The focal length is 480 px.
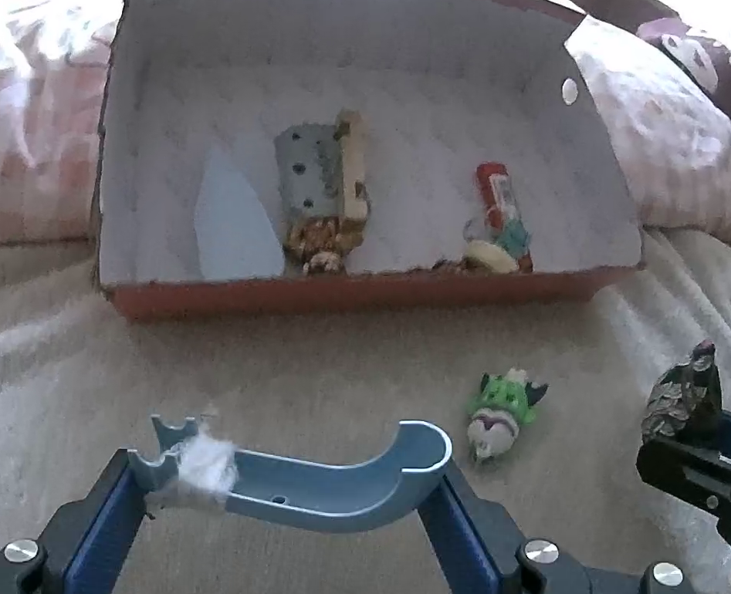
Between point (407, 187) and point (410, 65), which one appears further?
point (410, 65)

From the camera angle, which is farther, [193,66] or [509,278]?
[193,66]

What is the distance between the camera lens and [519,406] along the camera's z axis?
18.3cm

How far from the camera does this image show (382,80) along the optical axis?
0.943ft

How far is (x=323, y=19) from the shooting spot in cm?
24.3

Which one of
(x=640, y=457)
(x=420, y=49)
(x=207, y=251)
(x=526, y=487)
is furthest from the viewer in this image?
(x=420, y=49)

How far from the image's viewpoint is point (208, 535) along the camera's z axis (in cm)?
14.0

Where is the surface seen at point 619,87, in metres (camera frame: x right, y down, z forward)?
(0.245, -0.195, 0.366)

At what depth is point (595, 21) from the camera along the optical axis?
0.525m

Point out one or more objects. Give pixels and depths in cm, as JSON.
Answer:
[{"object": "curved blue plastic bracket", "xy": [332, 490], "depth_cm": 10.4}, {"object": "cream blanket", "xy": [38, 370], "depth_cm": 16.9}]

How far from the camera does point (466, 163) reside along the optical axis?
0.929 ft

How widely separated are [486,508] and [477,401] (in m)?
0.110

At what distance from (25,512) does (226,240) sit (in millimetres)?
149

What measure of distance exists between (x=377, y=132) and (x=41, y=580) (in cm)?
26.8

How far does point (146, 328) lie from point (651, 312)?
0.308 meters

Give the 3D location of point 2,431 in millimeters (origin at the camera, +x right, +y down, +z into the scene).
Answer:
(-145, 54, 145)

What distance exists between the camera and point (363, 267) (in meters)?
0.239

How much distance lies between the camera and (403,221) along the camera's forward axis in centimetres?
25.6
